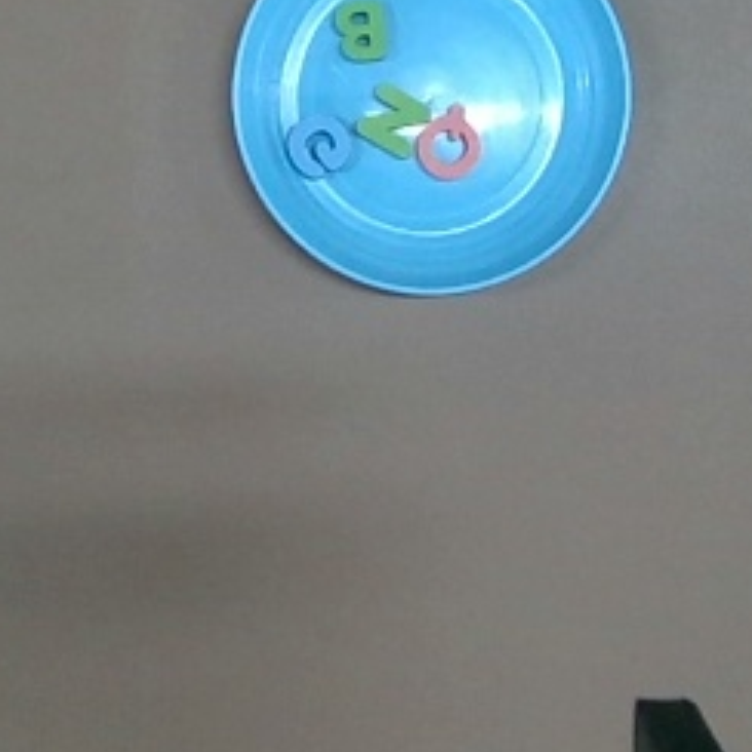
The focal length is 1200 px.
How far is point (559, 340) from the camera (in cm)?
62.4
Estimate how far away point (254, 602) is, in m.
0.629
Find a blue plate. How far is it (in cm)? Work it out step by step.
Location: (433, 84)
Edges: (232, 95), (630, 95)
Span in the image = 630 - 232 = 398 px
True span ≈ 19.8 cm
Distance from the camera = focal length * true span / span in the image = 1200 * 19.8 / 398 = 59.7 cm
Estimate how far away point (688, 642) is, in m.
0.632
